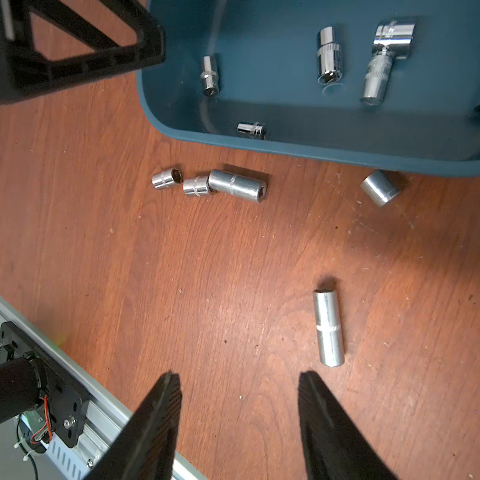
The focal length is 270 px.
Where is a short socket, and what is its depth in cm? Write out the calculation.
Location: (380, 187)
Edge pixels: (368, 175), (390, 200)
Size in pixels = √((390 − 368)² + (200 − 175)²) = 33 px
Actual size ≈ 2.0 cm
Depth = focal length × actual size / size in pixels = 270 × 2.0 / 33 = 16.4 cm
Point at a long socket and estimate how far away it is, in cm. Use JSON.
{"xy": [329, 329], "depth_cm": 18.5}
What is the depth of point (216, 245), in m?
0.242
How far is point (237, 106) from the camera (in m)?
0.226
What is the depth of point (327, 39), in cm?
18.3
